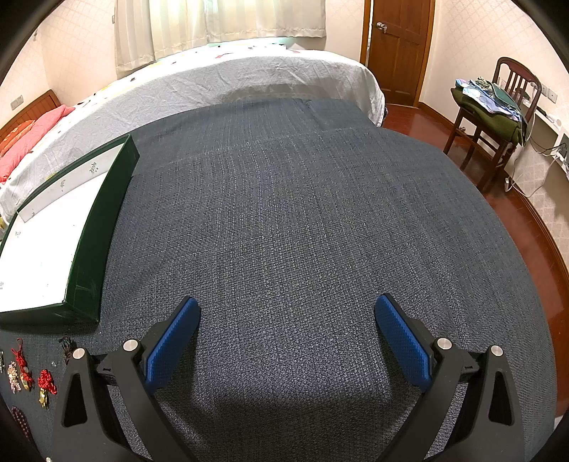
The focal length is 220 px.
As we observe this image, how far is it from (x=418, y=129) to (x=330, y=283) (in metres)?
1.949

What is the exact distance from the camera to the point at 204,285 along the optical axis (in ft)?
0.399

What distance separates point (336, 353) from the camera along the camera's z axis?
98 mm

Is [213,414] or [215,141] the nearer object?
[213,414]

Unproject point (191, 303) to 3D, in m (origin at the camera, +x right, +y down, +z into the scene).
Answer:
(-0.050, 0.034, 0.103)

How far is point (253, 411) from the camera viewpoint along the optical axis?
0.080 metres

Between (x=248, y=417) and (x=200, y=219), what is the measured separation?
0.134m

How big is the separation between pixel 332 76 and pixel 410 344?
452mm

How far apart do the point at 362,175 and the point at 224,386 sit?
187 mm

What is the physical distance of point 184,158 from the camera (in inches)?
8.79

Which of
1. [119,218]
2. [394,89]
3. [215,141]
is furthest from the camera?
[394,89]

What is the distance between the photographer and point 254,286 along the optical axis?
4.77 inches

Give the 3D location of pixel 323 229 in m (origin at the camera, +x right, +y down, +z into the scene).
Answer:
(0.024, -0.006, 0.144)

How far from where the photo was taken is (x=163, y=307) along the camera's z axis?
0.368 ft

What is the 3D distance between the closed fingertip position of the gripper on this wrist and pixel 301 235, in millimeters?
41

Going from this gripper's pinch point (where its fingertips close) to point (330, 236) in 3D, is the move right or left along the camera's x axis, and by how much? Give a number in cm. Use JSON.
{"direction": "right", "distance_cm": 2.7}

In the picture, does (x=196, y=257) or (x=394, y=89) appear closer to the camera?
(x=196, y=257)

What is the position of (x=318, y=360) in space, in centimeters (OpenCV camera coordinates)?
(1.5, 6.1, 9.6)

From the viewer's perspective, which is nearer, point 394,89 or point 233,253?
point 233,253

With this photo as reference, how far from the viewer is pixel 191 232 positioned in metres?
0.146

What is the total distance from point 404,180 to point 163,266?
21.1cm

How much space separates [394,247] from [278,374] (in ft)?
0.348

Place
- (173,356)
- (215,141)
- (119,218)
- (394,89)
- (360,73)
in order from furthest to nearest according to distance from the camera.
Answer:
(394,89)
(360,73)
(215,141)
(119,218)
(173,356)

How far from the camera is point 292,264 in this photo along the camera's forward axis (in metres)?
0.129

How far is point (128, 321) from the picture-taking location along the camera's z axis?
104 millimetres

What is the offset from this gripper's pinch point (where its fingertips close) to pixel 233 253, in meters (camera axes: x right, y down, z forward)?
(-0.035, -0.027, 0.006)

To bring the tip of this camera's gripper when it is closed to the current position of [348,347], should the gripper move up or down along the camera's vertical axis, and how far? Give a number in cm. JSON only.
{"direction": "down", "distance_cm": 2.0}
